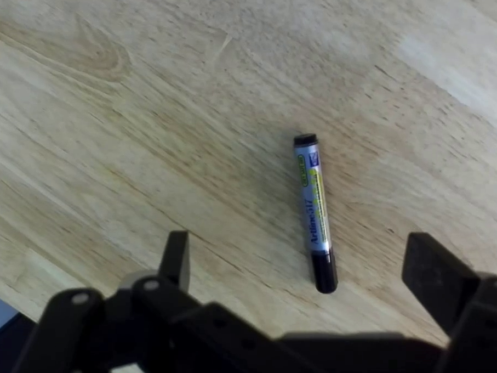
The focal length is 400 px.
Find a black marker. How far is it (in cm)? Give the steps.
Position in the image: (316, 212)
Endpoints: (304, 134), (326, 293)
Apparent span = sqrt((326 - 304)^2 + (293 - 134)^2) = 161 px
Physical span ≈ 12.7 cm
Depth = focal length * physical span / apparent span = 400 * 12.7 / 161 = 31.6 cm
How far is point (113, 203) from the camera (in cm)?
34.7
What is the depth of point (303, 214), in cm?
32.2
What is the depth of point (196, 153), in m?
0.323
